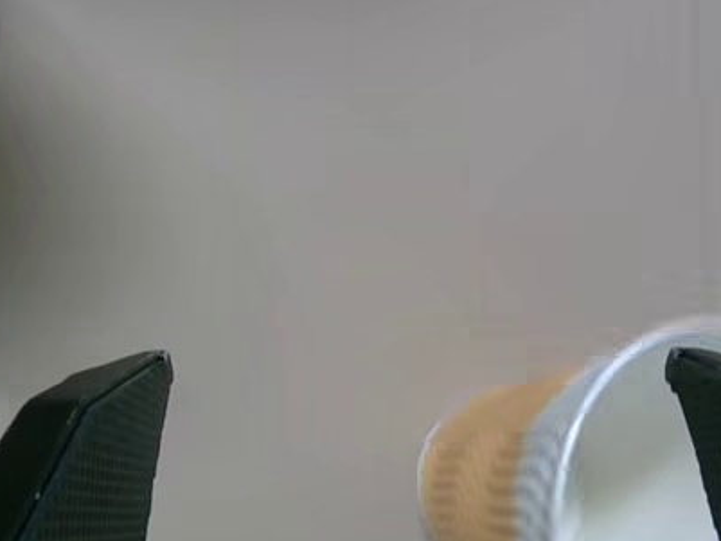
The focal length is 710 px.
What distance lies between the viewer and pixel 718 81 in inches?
11.30

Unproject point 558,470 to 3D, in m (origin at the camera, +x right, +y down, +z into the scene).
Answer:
(0.038, 0.038, 0.136)

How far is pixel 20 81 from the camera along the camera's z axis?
0.626 ft

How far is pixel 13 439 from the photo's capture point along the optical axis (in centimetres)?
6.8

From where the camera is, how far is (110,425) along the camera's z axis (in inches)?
3.02

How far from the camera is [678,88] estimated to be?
0.278 meters

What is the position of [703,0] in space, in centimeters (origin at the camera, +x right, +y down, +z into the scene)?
(13.9, -10.9, 29.2)

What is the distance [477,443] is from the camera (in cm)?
17.6

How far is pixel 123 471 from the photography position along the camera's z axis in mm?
80

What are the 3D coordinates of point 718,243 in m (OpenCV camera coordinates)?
(0.135, -0.010, 0.270)

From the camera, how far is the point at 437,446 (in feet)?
0.674

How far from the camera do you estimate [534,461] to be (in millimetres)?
144
